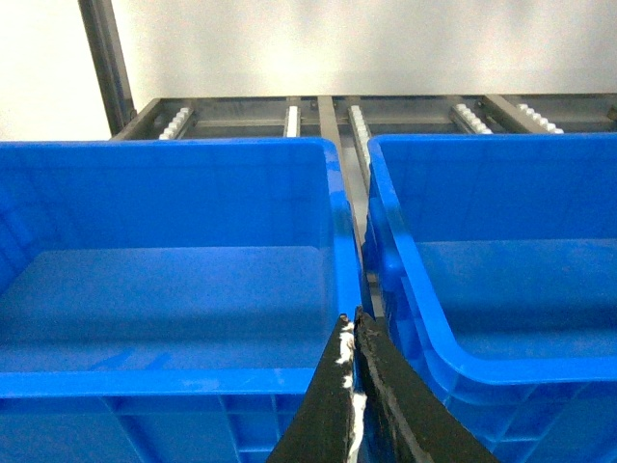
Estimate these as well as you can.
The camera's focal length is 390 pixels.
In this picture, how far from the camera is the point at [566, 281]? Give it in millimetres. About 495 mm
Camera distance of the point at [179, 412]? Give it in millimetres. About 223 mm
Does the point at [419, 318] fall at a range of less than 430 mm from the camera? Yes
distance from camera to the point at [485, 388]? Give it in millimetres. About 219 mm
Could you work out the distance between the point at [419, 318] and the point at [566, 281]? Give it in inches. About 14.0 in
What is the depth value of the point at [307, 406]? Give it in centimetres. About 6.9 cm
